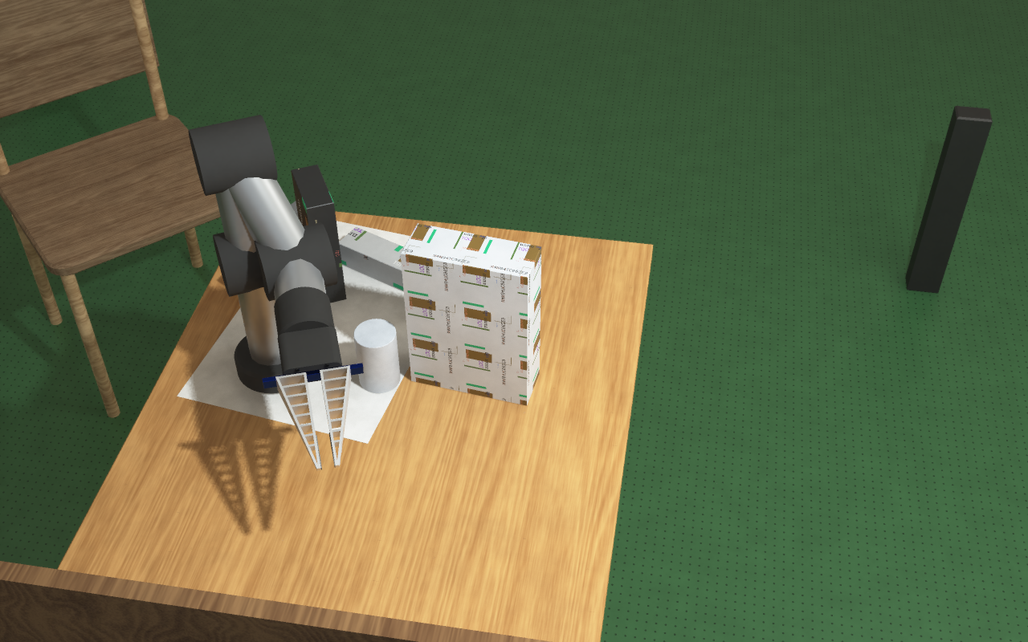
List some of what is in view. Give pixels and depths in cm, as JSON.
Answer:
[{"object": "box", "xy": [472, 312], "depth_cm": 153.2}]

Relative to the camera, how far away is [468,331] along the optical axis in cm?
155.8

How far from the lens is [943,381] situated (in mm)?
2881

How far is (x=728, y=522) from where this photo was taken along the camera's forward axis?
257.9cm

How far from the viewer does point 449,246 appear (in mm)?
1508

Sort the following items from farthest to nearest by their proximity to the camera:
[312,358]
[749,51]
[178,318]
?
[749,51] > [178,318] > [312,358]

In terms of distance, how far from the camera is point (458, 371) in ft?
5.293

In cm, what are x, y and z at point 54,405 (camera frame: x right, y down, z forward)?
(-106.9, 19.7, 283.1)

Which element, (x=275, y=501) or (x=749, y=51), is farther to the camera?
(x=749, y=51)

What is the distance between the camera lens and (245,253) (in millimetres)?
1497

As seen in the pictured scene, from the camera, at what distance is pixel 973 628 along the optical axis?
238.9 cm

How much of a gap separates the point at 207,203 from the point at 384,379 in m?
1.178

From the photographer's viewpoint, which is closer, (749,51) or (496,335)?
(496,335)

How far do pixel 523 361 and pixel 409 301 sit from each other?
0.165 metres

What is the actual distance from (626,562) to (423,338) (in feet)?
3.571

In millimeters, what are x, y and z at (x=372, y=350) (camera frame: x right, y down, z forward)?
(-184, 38, 1582)

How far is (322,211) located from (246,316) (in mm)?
185

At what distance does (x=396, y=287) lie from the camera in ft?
5.876
